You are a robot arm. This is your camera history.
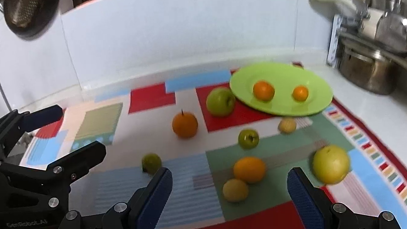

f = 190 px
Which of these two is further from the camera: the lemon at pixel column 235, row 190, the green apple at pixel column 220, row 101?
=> the green apple
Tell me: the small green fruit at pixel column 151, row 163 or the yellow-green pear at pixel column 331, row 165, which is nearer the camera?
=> the yellow-green pear
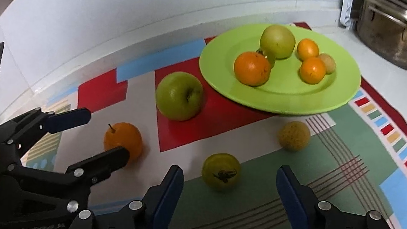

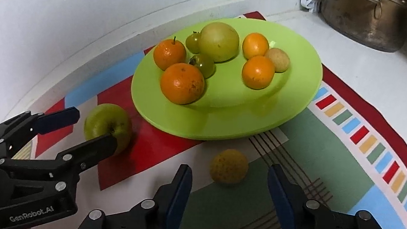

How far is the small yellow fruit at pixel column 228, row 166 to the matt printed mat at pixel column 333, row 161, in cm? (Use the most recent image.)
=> about 8.7 cm
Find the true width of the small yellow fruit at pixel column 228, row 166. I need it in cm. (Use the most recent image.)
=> about 2.7 cm
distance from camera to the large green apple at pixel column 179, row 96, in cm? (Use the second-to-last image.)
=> about 16.6 cm
